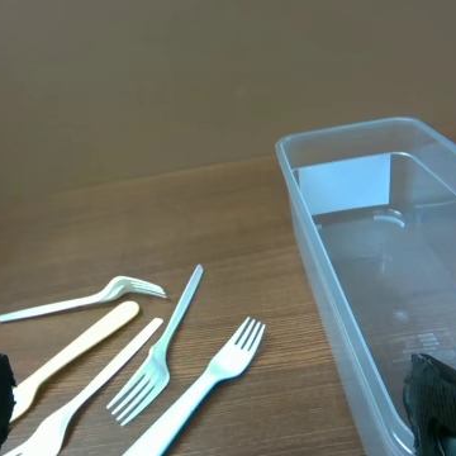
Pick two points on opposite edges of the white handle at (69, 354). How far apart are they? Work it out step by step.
True size ~ 10.5 cm
Opposite edges: (31, 383), (136, 304)
Size in pixels = sqrt((136 - 31)**2 + (383 - 304)**2) = 131 px
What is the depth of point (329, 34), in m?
0.522
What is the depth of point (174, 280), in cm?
40.0
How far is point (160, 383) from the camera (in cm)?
29.9
